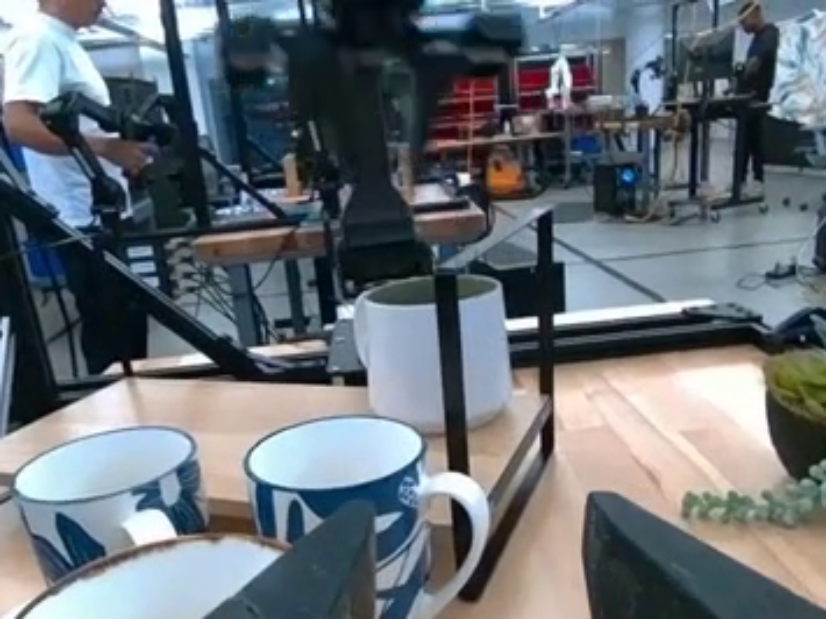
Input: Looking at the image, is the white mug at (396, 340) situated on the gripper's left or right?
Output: The answer is left.
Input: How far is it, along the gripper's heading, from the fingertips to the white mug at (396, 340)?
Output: 32.7 cm ahead.
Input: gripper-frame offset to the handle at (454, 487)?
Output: Go 1.3 cm to the right, 8.8 cm down and 19.9 cm forward.
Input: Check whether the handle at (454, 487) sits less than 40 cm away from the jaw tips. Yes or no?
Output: yes
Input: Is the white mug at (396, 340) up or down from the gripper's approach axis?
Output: Move down.
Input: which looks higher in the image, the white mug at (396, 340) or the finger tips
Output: In the image, the white mug at (396, 340) appears higher than the finger tips.
